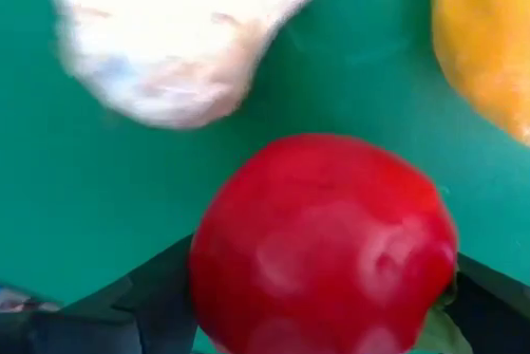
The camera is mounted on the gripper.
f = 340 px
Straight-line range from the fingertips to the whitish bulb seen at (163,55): 7.0 cm.
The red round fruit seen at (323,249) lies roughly 3.9 cm from the fingertips.
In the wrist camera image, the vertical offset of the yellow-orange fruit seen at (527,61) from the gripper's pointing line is 5.6 cm up.
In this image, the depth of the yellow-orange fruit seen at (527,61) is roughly 6.9 cm.
